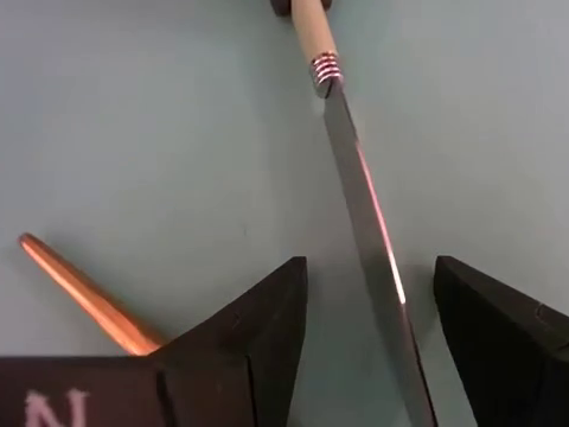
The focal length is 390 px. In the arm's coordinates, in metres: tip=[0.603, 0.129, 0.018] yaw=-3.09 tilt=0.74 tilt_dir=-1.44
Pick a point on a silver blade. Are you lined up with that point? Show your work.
Silver blade: at (370, 225)
Where the gripper would land if lowered vertically: (380, 275)
Offset right in the picture ≈ -0.002 m
Offset up in the picture ≈ 0.013 m
Picture right, in the arm's axes = (cos(yaw), sin(yaw)) = (cos(-3.09), sin(-3.09)) = (-0.999, -0.052)
Picture up, in the arm's axes = (-sin(yaw), cos(yaw)) = (0.052, -0.999)
Move = offset right × picture right + offset up × picture up = -0.002 × (-0.999, -0.052) + 0.013 × (0.052, -0.999) = (0.003, -0.013) m
Target = tip + move = (0.603, 0.129) + (0.003, -0.013) = (0.606, 0.116) m
Length of the move = √(0.003² + (-0.013)²) = 0.013 m
Lined up (within 0.02 m)? 0.013 < 0.02, so yes
